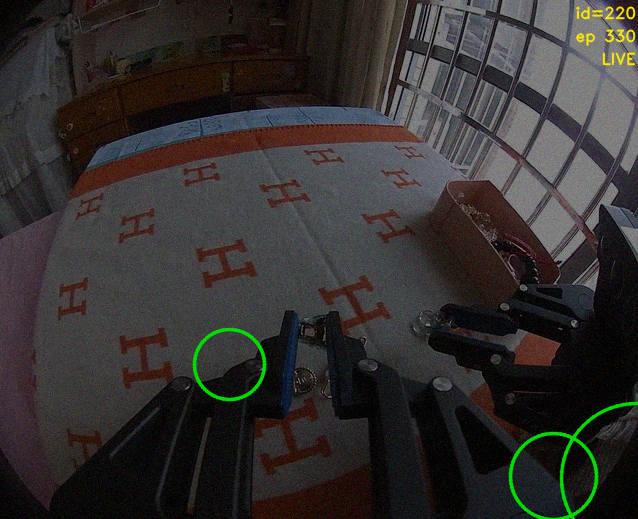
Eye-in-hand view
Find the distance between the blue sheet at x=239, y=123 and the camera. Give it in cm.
Approximately 39.7 cm.

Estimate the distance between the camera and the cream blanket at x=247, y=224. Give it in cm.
Approximately 23.5 cm.

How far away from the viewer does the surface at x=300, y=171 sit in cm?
Approximately 30.6 cm.

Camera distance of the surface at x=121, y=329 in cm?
Approximately 14.7 cm.

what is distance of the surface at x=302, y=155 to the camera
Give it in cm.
Approximately 33.3 cm.

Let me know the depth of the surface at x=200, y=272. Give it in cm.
Approximately 19.4 cm.

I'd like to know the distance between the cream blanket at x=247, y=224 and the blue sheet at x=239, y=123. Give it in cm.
Approximately 27.3 cm.

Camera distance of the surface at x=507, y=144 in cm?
Approximately 47.2 cm.

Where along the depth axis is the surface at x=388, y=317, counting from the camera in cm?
Approximately 18.9 cm.

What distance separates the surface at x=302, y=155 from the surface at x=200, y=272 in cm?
Approximately 22.4 cm.

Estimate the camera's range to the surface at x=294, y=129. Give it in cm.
Approximately 38.9 cm.

